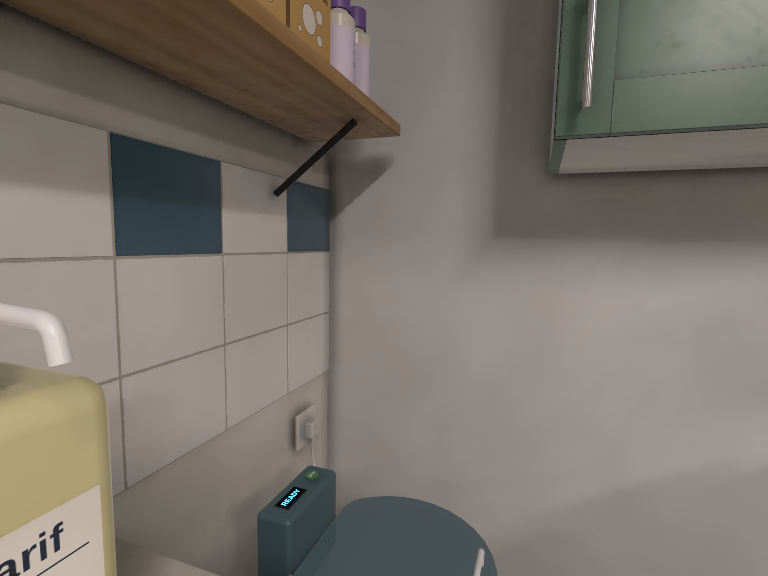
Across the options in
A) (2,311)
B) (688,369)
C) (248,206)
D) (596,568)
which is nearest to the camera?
(2,311)

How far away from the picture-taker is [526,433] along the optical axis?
3.201ft

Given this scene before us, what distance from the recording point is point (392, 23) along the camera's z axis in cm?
99.3

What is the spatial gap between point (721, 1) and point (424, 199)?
59.8 centimetres

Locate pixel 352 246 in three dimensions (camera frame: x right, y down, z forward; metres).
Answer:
(-0.081, -0.107, 1.082)

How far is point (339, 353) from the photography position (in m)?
1.125

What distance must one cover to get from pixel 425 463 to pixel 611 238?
0.688 metres

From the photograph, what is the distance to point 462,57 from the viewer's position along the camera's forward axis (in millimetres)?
946

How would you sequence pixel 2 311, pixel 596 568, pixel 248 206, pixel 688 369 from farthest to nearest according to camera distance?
pixel 596 568 > pixel 688 369 > pixel 248 206 > pixel 2 311

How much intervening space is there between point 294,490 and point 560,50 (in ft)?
2.777

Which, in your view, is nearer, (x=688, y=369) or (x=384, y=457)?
(x=688, y=369)

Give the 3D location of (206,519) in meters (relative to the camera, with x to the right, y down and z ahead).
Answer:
(-0.310, 0.404, 0.736)

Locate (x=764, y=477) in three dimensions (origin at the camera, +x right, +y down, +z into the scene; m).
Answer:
(0.746, 0.372, 0.826)

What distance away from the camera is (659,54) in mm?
554

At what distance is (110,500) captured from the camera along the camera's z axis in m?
0.307

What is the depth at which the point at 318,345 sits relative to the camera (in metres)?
1.076

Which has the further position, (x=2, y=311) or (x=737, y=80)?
(x=737, y=80)

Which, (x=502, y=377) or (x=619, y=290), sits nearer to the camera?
(x=619, y=290)

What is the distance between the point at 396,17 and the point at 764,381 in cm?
109.1

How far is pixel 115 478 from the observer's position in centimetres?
56.3

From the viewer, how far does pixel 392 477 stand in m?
1.105

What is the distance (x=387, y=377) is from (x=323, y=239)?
1.277 ft

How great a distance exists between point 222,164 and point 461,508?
951 mm
